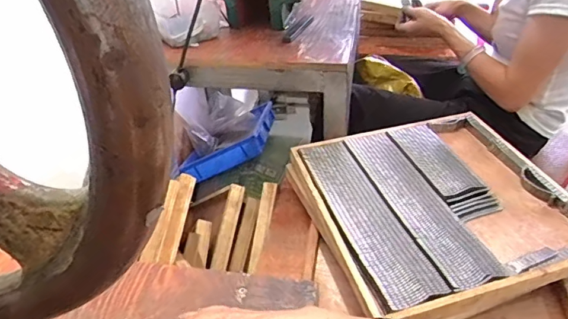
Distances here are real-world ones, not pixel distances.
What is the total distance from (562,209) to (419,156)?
24.6 cm

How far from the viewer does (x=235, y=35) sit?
1.004 meters

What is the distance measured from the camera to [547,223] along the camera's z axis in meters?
0.688

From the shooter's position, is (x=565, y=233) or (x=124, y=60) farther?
(x=565, y=233)

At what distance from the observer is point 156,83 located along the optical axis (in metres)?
0.172

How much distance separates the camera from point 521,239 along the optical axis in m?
0.662

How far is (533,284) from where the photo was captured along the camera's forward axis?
598 millimetres

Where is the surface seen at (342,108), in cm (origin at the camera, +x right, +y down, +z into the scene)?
(12.0, -10.5, 91.1)

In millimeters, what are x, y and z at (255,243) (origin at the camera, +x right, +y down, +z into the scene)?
(-52, 155, 829)

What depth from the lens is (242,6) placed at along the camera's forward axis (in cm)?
98.1

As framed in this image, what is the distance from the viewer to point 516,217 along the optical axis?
0.701m

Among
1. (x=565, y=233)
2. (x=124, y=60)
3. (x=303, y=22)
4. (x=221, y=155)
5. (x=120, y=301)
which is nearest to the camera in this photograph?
(x=124, y=60)

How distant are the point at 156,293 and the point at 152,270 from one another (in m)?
0.030

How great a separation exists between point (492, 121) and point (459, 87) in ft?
0.426

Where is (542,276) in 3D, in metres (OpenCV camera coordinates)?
(0.352, 0.159, 0.589)

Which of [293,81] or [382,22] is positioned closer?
[293,81]

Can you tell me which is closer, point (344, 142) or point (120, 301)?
point (120, 301)

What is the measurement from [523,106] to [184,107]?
905 millimetres

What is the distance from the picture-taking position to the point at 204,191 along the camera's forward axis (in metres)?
1.330

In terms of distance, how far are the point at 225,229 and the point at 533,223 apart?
0.538 m

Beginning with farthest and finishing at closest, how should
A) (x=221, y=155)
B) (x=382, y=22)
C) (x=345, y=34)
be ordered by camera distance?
1. (x=382, y=22)
2. (x=221, y=155)
3. (x=345, y=34)

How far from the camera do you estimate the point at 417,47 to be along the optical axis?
4.667 feet

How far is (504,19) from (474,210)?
1.410 feet
